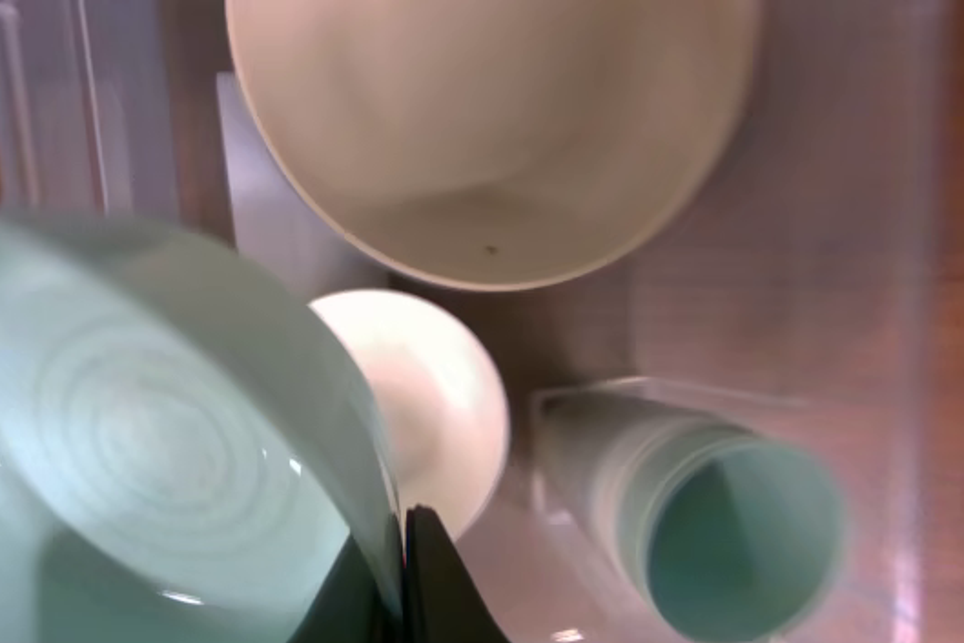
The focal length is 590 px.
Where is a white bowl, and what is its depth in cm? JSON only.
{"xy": [498, 130], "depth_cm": 27.6}
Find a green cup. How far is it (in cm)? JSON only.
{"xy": [704, 503], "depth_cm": 26.6}
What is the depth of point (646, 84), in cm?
25.6
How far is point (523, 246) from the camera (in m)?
0.26
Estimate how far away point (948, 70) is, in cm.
34.0
